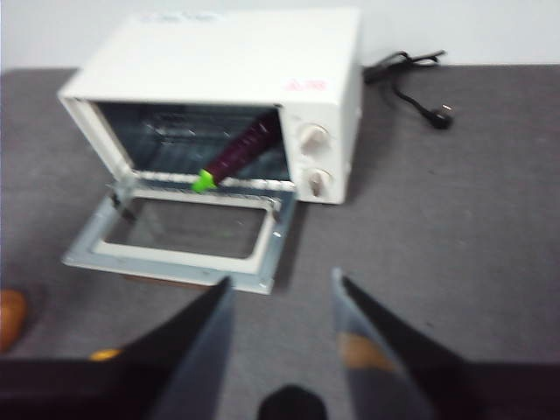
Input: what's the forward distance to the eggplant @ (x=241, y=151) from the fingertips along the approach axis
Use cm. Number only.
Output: 40.3
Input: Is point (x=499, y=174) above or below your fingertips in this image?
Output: above
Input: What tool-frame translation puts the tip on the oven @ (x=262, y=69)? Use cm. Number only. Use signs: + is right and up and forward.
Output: -2.8, 5.7, 38.3
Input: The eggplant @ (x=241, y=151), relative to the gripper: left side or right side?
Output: left
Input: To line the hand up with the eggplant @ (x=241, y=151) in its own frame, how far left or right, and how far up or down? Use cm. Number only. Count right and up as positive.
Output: -5.9, -4.7
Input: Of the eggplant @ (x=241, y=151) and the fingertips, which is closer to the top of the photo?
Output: the eggplant @ (x=241, y=151)
